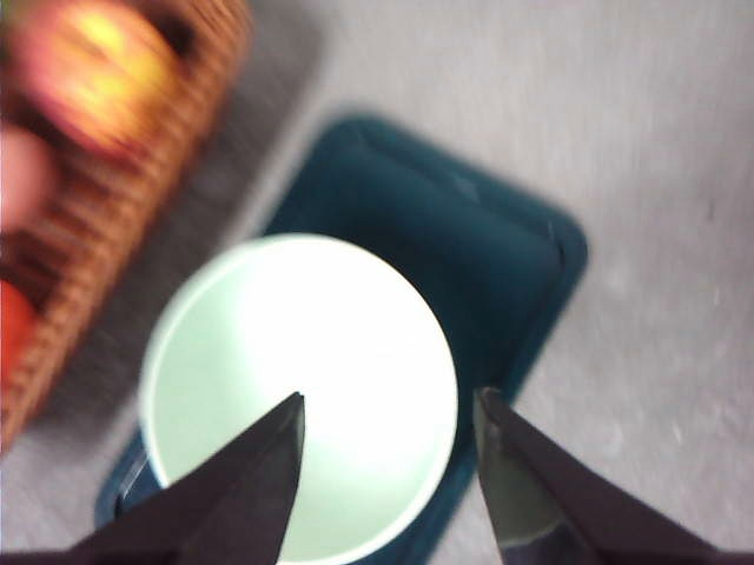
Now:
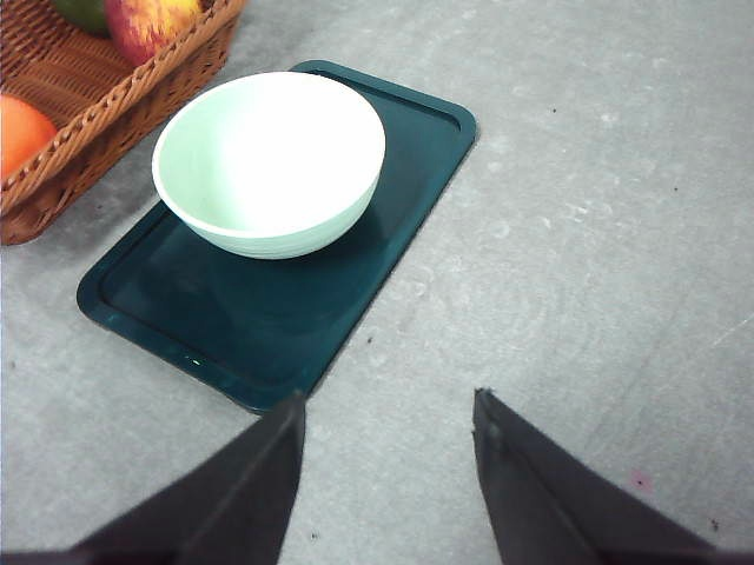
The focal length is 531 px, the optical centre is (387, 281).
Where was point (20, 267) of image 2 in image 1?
[29, 463]
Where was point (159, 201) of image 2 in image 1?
hidden
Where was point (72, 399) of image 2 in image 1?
out of view
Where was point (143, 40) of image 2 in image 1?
[104, 152]
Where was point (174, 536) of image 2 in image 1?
on the gripper
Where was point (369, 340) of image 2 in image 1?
out of view
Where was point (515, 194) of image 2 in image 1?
[636, 377]
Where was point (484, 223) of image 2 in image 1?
[589, 425]
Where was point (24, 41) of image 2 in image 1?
out of view
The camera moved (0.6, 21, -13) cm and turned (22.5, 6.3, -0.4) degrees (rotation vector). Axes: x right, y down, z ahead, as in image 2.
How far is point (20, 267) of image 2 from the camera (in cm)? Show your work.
In image 1: (29, 463)
Lens distortion: small
Without the rotation = (29, 463) rotated by (-22.5, -6.3, 0.4) degrees = (-187, 785)
Shift in y = 785 − 267 = 518 px
Pixels from centre = 785 − 281 = 504 px
Depth = (focal length × move down − pixels from centre × move ahead) / shift = (531 × 21 − 504 × (-13)) / 518 = (11151 − (-6552)) / 518 = 17703 / 518 = 34.2 cm
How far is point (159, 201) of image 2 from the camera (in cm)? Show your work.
In image 1: hidden, so can't triangulate
Depth ≈ 36.6 cm
